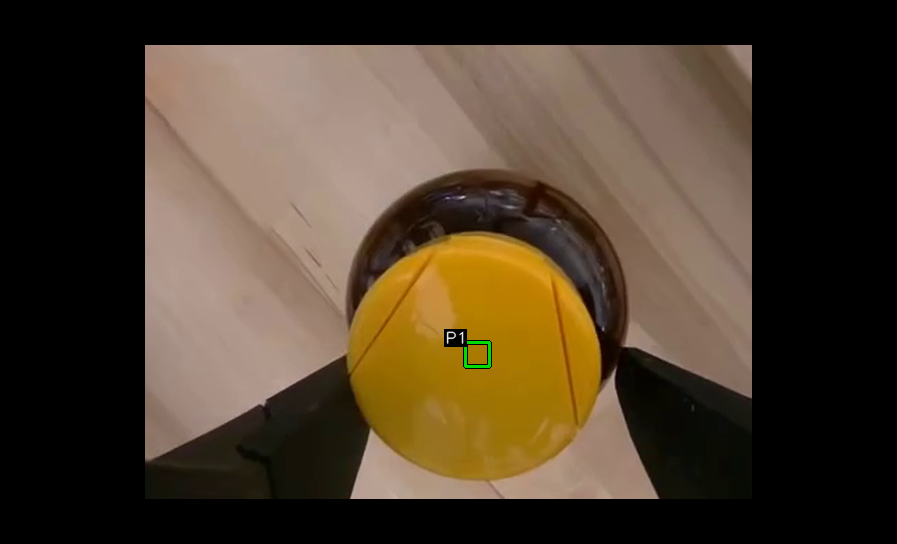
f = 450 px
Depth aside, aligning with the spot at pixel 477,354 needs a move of 0.3 inches to the left and 0.7 inches up.
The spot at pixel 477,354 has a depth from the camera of 3.1 inches.
